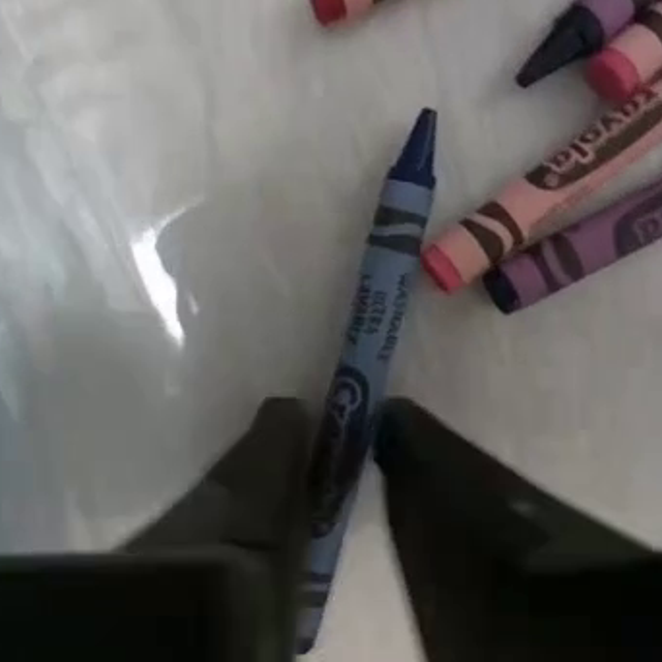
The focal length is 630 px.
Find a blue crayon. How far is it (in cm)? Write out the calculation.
Position in the image: (393, 242)
Endpoints: (298, 622), (429, 110)
Apparent size = sqrt((429 - 298)**2 + (622 - 110)**2) = 528 px
True size ~ 7.4 cm
Depth = focal length * true size / apparent size = 630 * 7.4 / 528 = 8.8 cm
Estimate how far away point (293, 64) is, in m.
0.087
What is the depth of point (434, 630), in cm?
7.7
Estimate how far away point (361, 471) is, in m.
0.090
